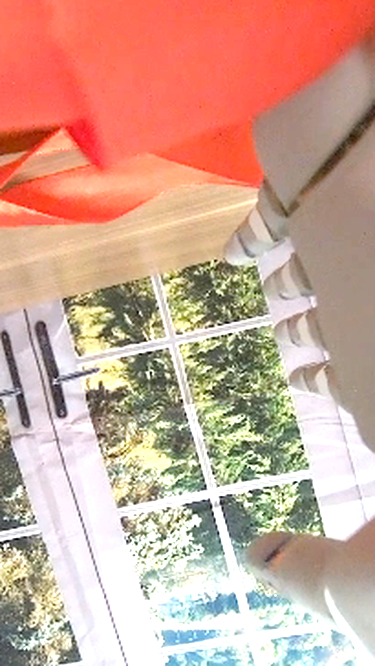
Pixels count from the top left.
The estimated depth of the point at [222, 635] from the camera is 48 cm.
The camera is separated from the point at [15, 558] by 52 cm.
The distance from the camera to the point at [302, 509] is 48 cm.
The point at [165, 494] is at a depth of 50 cm.
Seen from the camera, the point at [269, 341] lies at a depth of 50 cm.
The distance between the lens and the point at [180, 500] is 49 cm.
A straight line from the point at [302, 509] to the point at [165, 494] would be 16 cm long.
